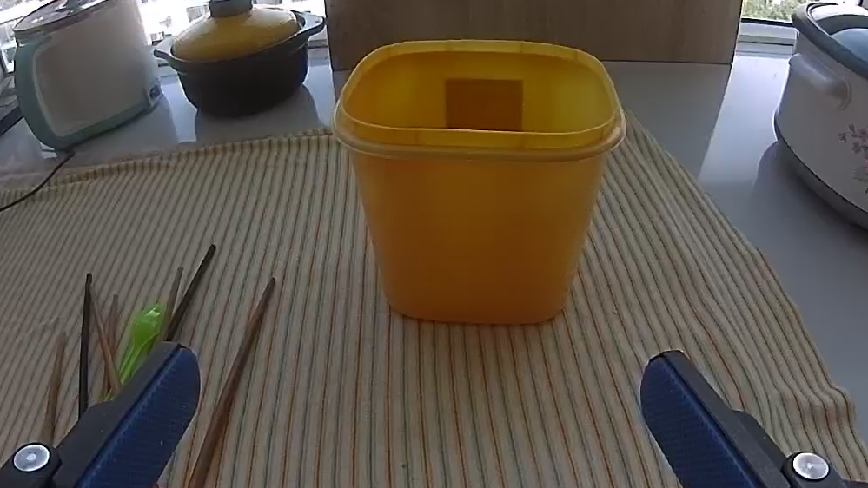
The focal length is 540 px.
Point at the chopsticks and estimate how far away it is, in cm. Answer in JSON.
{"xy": [221, 405], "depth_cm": 27.7}
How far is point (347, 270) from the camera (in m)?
0.37
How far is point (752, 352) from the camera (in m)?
0.28
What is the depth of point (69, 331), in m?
0.32
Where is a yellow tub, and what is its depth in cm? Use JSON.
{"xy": [474, 197], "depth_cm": 25.1}
